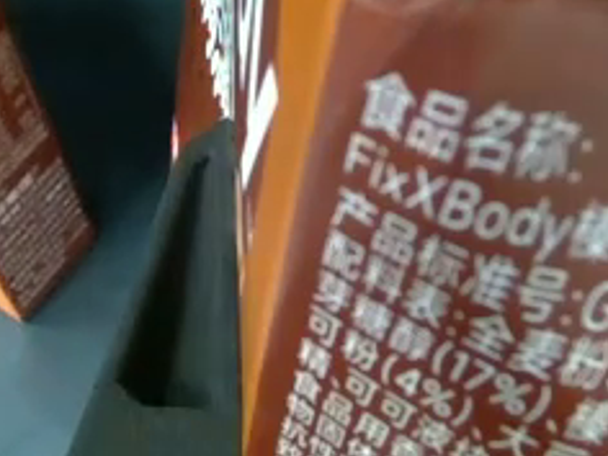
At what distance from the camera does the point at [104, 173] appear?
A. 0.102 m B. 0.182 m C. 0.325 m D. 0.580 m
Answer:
C
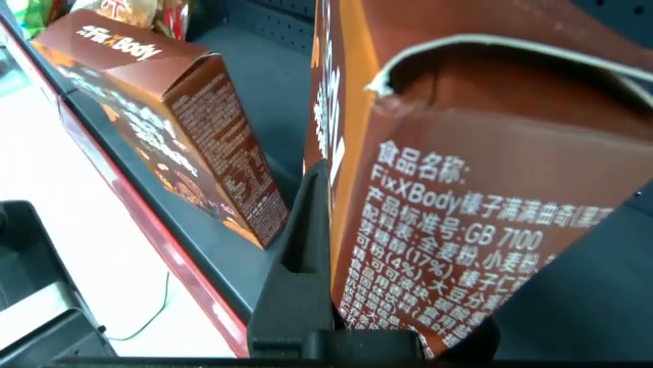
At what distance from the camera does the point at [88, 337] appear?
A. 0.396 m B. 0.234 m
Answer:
A
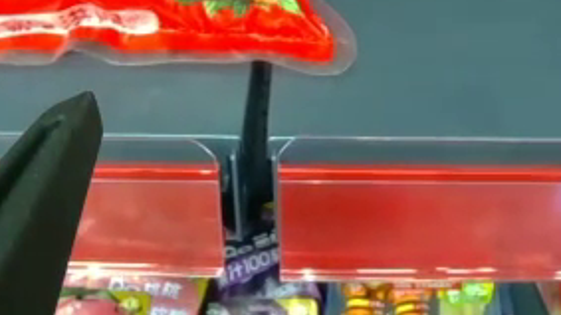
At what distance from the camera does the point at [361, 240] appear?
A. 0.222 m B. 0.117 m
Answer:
A
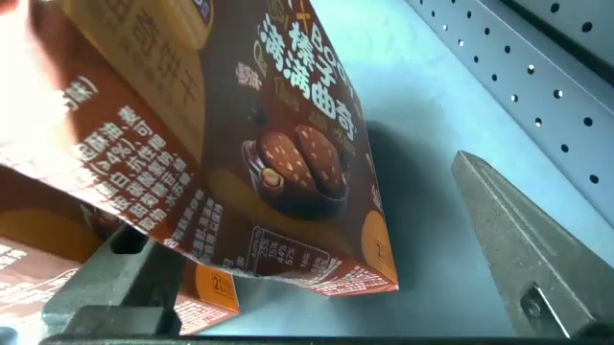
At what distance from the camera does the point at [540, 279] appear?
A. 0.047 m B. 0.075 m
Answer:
B
